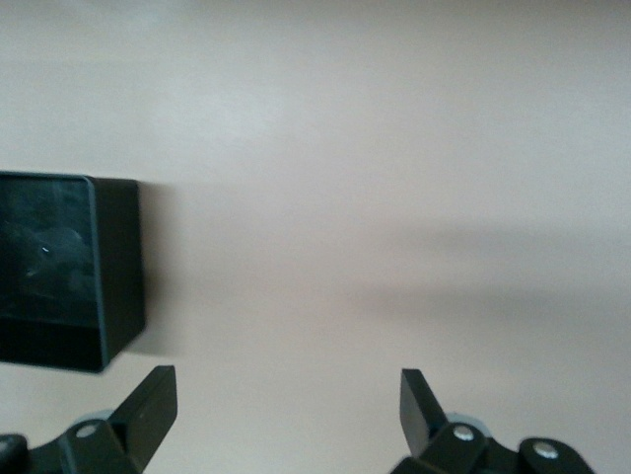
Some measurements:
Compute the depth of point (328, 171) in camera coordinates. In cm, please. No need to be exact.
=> ~48 centimetres
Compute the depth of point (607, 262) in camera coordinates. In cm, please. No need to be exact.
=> ~45 centimetres
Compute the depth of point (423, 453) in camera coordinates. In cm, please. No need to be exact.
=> ~10 centimetres
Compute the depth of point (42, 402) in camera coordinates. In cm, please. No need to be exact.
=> ~60 centimetres
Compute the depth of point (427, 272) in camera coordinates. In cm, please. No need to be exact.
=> ~48 centimetres
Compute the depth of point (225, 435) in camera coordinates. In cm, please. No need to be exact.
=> ~57 centimetres
